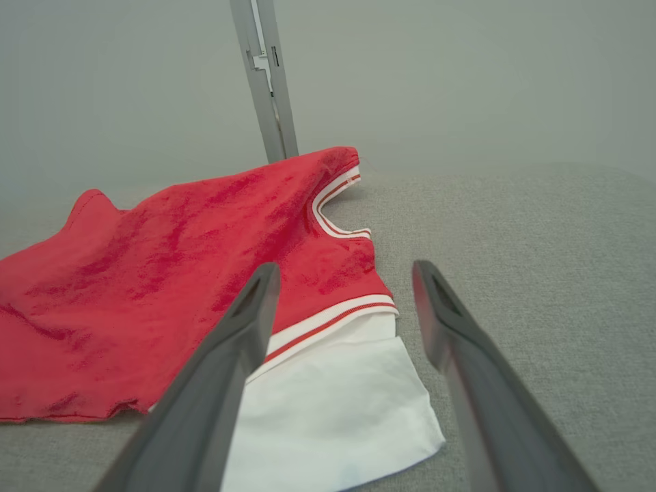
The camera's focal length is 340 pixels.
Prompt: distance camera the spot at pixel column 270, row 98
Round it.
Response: Maybe 71 cm.

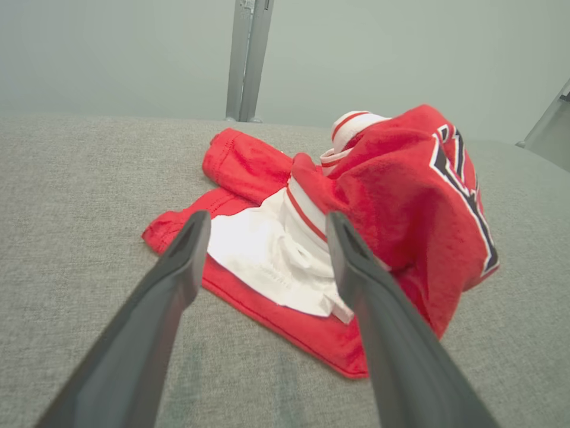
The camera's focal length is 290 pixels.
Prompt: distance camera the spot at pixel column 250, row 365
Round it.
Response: Maybe 15 cm.

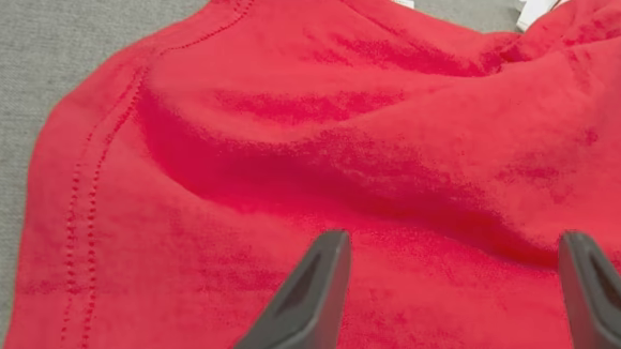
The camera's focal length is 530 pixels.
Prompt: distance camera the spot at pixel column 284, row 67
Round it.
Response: Maybe 23 cm.

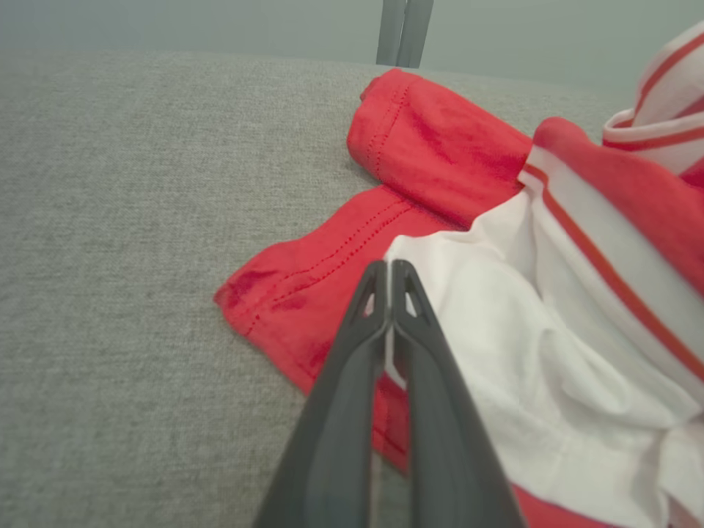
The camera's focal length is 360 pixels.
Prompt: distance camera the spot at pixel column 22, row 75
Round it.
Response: Maybe 20 cm.

